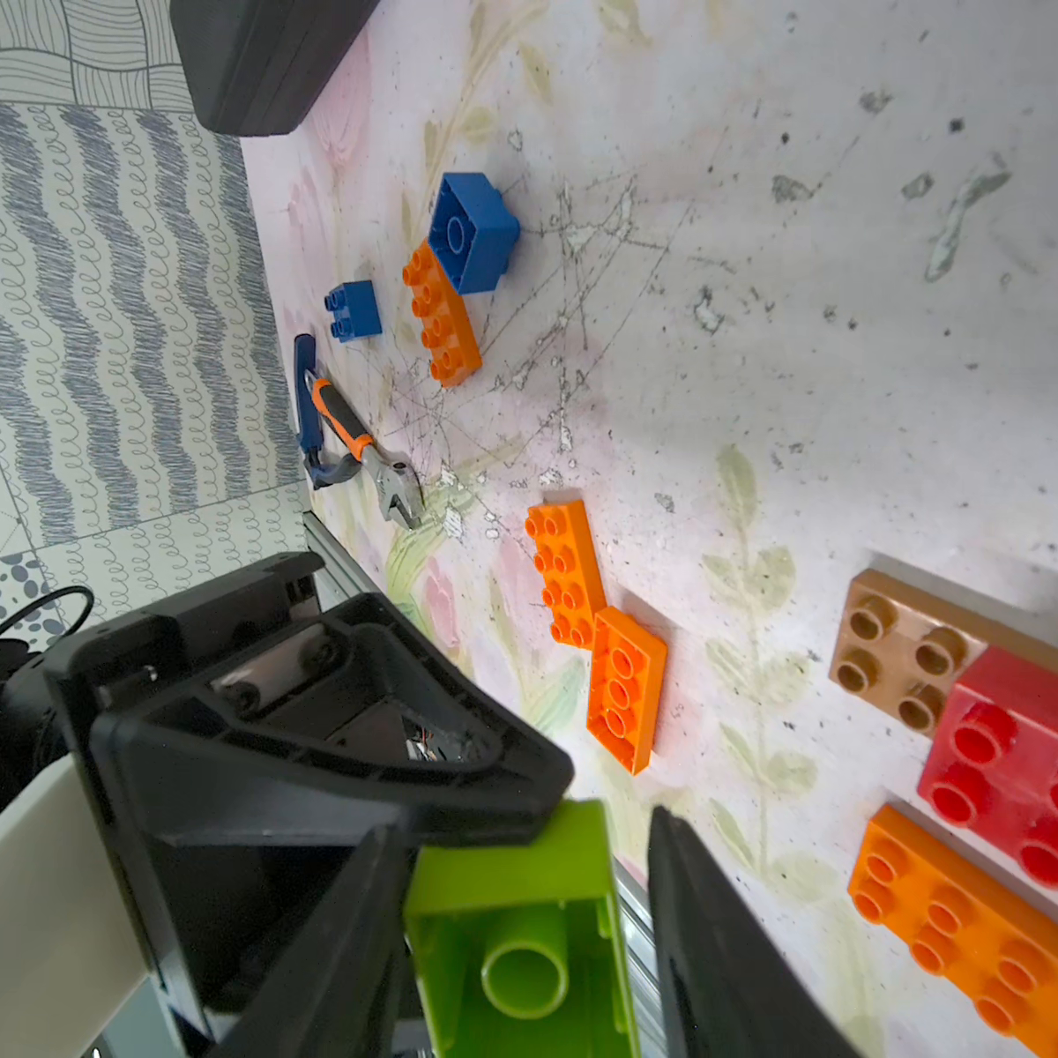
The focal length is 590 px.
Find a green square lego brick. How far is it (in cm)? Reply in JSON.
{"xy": [508, 912], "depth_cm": 9.0}
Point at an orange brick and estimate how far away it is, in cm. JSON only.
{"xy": [1049, 994], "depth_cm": 14.2}
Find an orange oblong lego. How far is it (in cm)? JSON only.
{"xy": [437, 306], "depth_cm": 29.7}
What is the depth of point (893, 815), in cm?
17.3
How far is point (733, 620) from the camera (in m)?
0.206
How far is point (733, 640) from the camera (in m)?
0.208
